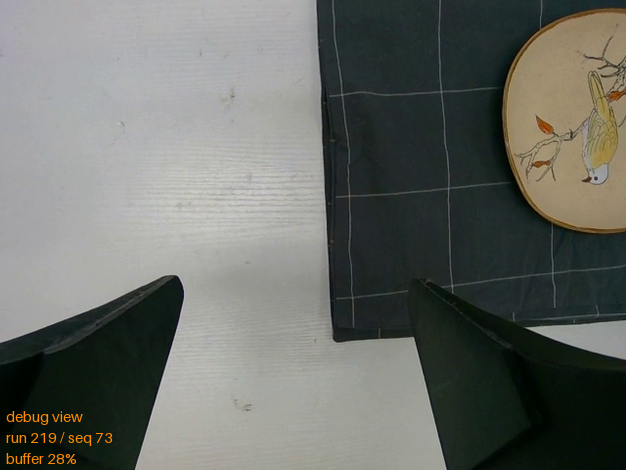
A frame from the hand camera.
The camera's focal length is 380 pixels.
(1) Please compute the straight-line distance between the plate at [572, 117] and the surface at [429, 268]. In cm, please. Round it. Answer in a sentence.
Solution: The actual distance between the plate at [572, 117] and the surface at [429, 268] is close to 19 cm.
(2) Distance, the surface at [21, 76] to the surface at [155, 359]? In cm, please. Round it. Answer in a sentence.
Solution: The estimated distance from the surface at [155, 359] to the surface at [21, 76] is 32 cm.
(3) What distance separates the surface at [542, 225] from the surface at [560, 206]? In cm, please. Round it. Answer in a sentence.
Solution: The actual distance between the surface at [542, 225] and the surface at [560, 206] is close to 2 cm.
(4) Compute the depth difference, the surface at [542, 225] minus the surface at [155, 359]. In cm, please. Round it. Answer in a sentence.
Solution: The range offset of the surface at [542, 225] beyond the surface at [155, 359] is 23 cm.
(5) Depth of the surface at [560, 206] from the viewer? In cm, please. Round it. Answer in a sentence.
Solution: The camera is separated from the surface at [560, 206] by 34 cm.
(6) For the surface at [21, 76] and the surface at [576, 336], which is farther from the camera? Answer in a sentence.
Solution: Of the surface at [21, 76] and the surface at [576, 336], the one sitting further away is the surface at [576, 336].
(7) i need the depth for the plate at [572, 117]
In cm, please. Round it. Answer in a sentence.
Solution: Measured from the camera, the plate at [572, 117] is 35 cm away.
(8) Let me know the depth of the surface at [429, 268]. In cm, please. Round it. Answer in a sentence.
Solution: In camera coordinates, the surface at [429, 268] has a depth of 35 cm.
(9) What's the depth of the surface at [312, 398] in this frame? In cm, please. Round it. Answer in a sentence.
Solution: The surface at [312, 398] lies at roughly 35 cm from the camera.
